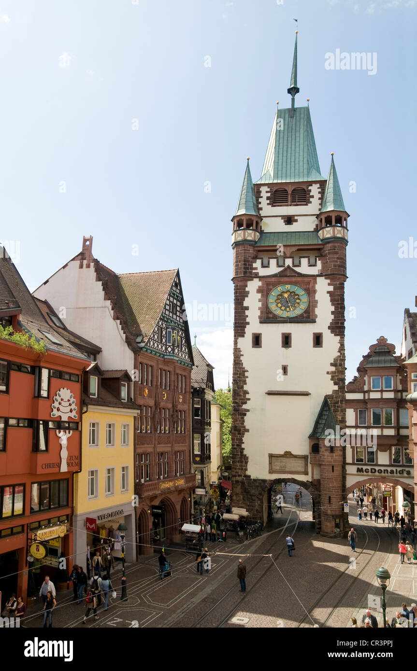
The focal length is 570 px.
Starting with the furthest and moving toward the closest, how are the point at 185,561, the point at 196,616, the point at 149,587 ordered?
the point at 185,561 > the point at 149,587 > the point at 196,616

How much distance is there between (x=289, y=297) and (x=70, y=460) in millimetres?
24175

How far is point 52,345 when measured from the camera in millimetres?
24797

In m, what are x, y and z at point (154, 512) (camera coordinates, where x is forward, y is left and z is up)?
(35.47, 3.36, -11.08)

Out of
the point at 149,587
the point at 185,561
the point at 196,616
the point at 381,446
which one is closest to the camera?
the point at 196,616

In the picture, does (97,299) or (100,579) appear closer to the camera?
(100,579)

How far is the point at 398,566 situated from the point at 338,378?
1503cm

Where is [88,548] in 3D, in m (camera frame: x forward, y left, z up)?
(26.84, 5.68, -10.10)

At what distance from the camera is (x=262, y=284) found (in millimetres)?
44750

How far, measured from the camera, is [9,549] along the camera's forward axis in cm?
2120

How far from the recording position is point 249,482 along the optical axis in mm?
42594

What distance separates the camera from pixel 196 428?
54.3 metres

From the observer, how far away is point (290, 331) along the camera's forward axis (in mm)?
43688

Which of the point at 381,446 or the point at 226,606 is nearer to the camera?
the point at 226,606

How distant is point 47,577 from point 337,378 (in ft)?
89.1

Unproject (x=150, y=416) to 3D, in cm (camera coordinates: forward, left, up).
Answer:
(3634, 369, -522)

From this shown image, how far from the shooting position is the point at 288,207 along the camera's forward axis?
47.0 meters

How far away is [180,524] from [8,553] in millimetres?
18369

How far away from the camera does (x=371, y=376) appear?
138ft

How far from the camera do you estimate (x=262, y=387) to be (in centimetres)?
4344

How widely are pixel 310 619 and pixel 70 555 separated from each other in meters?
10.9

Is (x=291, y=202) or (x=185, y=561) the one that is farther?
(x=291, y=202)

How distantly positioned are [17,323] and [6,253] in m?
5.32
